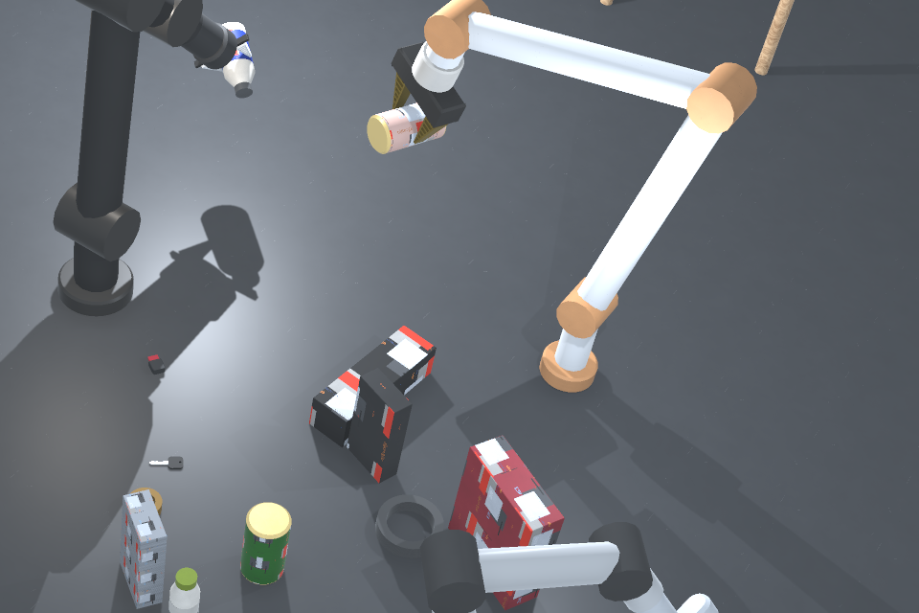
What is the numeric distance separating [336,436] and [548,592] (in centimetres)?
42.4

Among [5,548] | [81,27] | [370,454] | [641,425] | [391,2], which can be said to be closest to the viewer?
[5,548]

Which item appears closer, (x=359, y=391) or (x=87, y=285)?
(x=359, y=391)

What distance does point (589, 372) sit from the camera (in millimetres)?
2852

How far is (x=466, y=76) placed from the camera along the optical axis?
3437 mm

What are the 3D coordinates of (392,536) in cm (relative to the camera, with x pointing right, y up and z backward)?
(-10.3, -35.3, -255.1)

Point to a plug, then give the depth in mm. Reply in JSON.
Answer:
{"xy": [156, 365], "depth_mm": 2728}

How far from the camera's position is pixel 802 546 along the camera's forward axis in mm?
2707

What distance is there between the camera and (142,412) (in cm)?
267.0

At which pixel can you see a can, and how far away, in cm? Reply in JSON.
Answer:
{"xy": [397, 128], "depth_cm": 272.4}

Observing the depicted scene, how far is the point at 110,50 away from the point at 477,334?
830mm

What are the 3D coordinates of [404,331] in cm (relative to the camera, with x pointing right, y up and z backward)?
(-9.3, -4.3, -280.3)

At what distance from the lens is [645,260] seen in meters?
3.132

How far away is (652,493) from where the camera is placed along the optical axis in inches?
107.54

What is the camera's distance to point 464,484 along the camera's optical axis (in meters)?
2.519

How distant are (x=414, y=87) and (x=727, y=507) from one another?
85.4 centimetres

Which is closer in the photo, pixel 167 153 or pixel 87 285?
pixel 87 285

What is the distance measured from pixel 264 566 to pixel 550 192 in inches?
42.85

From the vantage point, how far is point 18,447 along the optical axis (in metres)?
2.579
